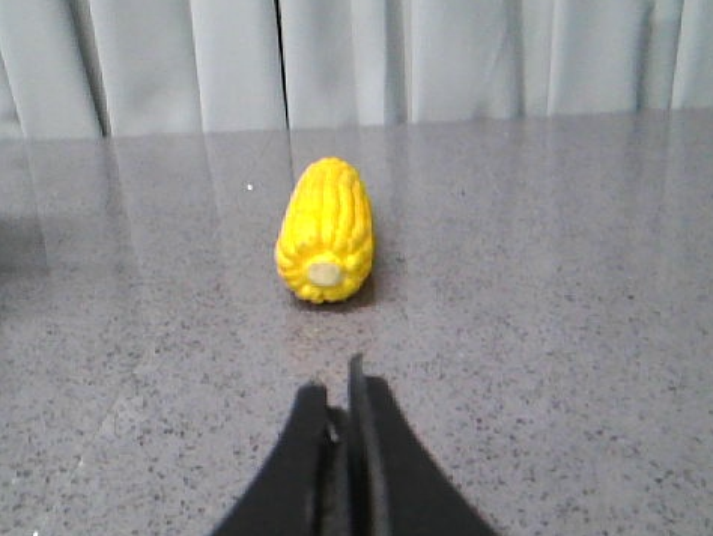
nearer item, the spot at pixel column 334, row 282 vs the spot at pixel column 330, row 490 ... The spot at pixel column 330, row 490
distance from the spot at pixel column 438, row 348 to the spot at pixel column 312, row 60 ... 0.479 m
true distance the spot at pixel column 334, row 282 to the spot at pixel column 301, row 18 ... 0.439 m
